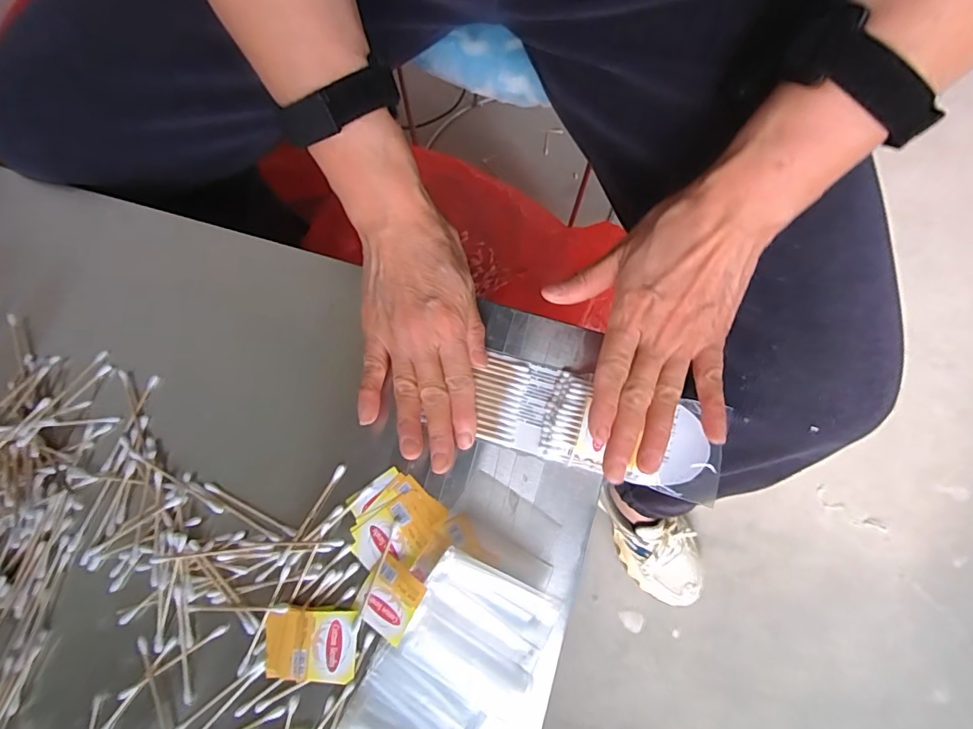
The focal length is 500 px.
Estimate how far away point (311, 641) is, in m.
0.309
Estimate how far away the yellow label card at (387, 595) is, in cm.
31.8
